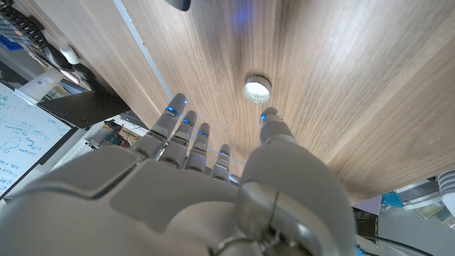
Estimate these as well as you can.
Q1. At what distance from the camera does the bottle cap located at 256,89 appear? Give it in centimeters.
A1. About 21.7 cm from the camera.

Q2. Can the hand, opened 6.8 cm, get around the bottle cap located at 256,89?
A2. Yes.

